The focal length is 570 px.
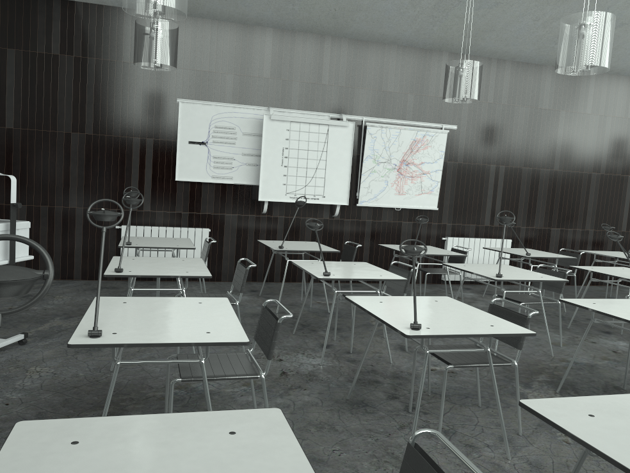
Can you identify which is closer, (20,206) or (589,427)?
(589,427)

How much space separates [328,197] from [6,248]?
416cm

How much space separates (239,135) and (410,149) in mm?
2315

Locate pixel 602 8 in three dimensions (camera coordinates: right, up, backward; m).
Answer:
(3.51, 2.78, -6.90)

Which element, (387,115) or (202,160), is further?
(387,115)

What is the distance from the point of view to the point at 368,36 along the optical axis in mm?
7454

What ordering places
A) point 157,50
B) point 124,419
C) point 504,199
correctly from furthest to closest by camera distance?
1. point 504,199
2. point 157,50
3. point 124,419

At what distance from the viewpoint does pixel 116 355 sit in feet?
13.5

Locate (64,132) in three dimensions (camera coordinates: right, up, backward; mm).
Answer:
(-2933, 1218, -6639)

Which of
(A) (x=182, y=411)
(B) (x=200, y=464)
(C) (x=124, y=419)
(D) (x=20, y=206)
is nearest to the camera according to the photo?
(B) (x=200, y=464)

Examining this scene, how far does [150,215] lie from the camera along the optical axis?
22.9 feet

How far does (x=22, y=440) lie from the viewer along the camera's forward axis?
139cm

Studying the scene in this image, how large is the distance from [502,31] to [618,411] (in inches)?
260

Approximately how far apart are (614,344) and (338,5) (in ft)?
15.6

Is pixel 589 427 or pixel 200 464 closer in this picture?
pixel 200 464

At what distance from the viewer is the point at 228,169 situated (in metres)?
7.15

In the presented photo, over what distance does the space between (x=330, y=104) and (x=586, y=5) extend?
331cm

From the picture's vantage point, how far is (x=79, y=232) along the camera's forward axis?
6796mm

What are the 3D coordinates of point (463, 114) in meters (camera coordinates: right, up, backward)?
(2.09, 1.72, -8.00)

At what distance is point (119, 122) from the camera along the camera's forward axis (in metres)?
6.79

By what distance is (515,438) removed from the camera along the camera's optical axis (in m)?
3.14

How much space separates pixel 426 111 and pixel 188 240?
3.82 meters

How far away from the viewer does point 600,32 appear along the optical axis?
12.8 feet
